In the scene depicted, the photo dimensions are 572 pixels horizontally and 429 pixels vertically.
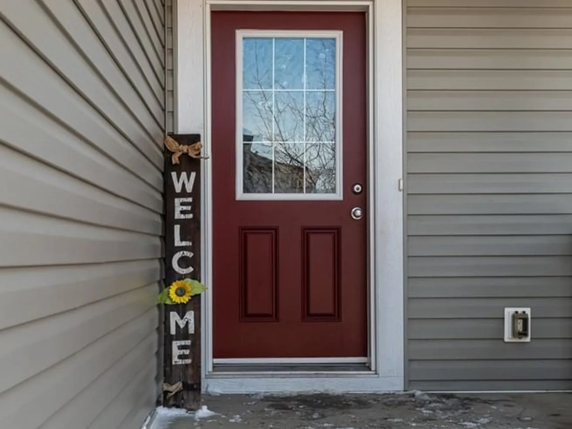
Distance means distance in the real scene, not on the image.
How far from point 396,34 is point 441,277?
127 cm

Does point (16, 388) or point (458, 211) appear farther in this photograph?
point (458, 211)

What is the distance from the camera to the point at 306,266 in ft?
12.7

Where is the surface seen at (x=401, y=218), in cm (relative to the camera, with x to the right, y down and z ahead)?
(59, 3, 387)

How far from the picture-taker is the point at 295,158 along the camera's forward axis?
393cm

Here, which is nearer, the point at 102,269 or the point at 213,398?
the point at 102,269

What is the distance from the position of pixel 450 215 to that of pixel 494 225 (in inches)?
9.2

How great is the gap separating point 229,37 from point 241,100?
332 mm

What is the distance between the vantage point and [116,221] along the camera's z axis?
89.9 inches

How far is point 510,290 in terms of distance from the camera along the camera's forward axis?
3907 millimetres

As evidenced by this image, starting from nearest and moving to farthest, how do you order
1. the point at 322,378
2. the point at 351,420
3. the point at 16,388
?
1. the point at 16,388
2. the point at 351,420
3. the point at 322,378

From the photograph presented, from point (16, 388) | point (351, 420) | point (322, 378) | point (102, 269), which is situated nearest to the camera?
point (16, 388)

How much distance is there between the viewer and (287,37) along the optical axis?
395 cm

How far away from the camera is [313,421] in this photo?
307cm

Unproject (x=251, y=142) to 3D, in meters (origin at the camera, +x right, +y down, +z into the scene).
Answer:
(-0.18, -0.37, 3.92)

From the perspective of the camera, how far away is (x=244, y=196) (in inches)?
153

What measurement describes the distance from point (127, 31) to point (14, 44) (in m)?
1.32

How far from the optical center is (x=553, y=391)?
3.86 meters

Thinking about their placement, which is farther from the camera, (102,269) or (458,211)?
(458,211)

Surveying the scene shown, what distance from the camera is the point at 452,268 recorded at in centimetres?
390

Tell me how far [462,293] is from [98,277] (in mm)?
2386

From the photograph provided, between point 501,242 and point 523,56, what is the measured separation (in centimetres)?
98

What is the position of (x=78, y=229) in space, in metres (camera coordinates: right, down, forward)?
(-0.49, 0.04, 1.76)
